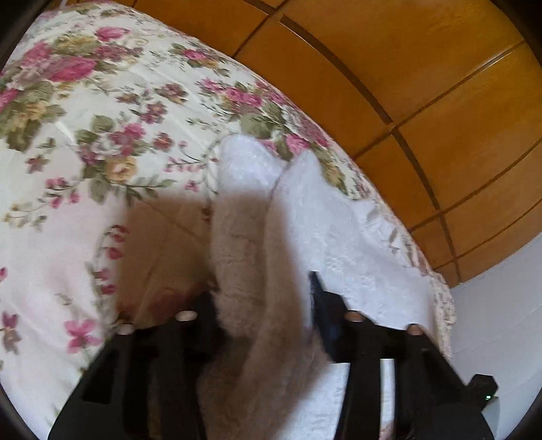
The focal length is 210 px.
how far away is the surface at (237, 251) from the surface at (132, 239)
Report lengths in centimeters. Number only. 5.7
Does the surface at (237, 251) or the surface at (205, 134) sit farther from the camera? surface at (205, 134)
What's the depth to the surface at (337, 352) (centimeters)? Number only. 7.0
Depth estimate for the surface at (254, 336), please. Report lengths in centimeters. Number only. 8.8
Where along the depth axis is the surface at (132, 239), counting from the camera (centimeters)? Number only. 9.0
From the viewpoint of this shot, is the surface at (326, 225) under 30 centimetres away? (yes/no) yes
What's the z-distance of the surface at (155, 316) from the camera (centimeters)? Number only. 8.1
